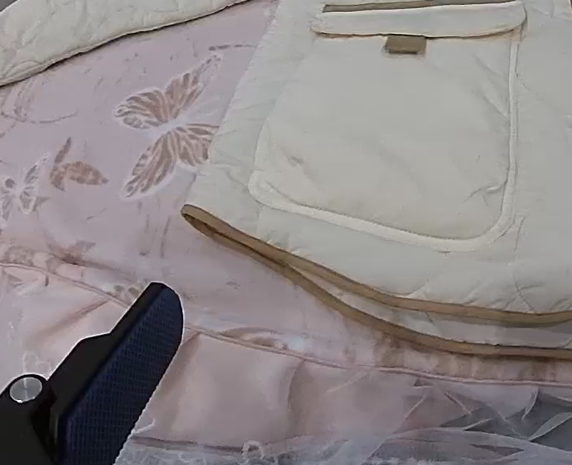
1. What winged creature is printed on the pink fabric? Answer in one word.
Butterfly
2. Which is nearest the camera out of pixel (243, 313) and pixel (499, 257)?
Pixel (499, 257).
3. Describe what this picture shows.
A cream quilted garment with tan edging and a large patch pocket lies spread out on pink printed fabric. Sheer, gauzy material shows along the bottom right. A dark gripper finger reaches in from the lower left.
4. Does the camera see pixel (340, 374) from a shorter distance than pixel (331, 23)? (Y/N)
Y.
5. For my depth test, please say which of pixel (489, 185) and pixel (91, 60) is the farther object.
Pixel (91, 60).
6. If I'm looking through this camera, how far away is the pink butterfly bedspread @ (75, 129) (centimetres)?
39 cm.
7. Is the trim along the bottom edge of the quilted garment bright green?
No, the trim along its bottom edge is tan.
